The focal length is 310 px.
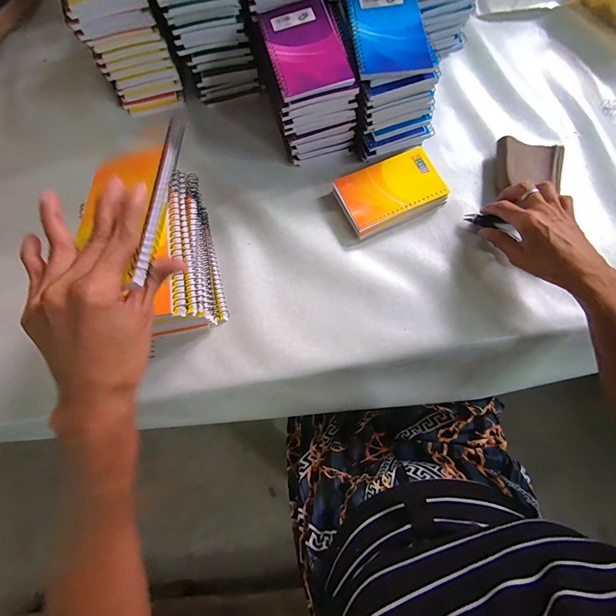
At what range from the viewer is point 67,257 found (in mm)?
221

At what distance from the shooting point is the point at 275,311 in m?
0.394

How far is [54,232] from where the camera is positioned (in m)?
0.226

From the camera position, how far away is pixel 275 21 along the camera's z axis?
36.9cm

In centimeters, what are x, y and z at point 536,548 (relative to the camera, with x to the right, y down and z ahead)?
(16.3, 17.1, 22.0)

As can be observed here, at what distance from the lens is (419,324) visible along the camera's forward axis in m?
0.380

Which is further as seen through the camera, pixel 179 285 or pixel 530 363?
pixel 530 363

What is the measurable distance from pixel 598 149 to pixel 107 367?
643 millimetres

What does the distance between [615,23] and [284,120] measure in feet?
1.888

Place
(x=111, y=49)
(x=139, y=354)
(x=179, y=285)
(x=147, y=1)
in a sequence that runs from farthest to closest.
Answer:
1. (x=111, y=49)
2. (x=147, y=1)
3. (x=179, y=285)
4. (x=139, y=354)

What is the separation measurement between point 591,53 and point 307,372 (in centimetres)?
66.1

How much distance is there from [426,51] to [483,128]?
171mm

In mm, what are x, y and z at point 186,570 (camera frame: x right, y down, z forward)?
(-403, 872, 1041)

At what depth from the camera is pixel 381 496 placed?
36.5 centimetres

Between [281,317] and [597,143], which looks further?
[597,143]

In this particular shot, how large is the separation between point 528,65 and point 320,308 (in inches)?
19.73

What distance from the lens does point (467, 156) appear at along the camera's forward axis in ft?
1.450

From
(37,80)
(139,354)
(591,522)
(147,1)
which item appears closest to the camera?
(139,354)

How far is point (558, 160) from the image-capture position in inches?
16.15

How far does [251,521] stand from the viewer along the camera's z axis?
1.197 metres

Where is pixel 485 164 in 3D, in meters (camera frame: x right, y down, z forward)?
(0.247, -0.199, 0.429)

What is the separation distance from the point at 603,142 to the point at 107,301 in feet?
2.104

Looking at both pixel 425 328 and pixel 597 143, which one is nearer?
pixel 425 328
